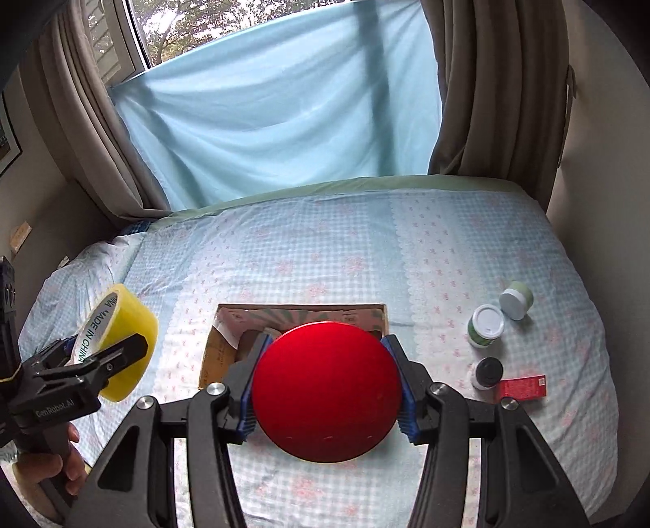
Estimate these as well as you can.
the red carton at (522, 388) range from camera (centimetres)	29.1
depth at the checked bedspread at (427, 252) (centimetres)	53.8
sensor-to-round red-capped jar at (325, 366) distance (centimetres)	8.1
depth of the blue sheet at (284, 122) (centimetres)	79.7
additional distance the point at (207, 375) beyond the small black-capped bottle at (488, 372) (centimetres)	6.0
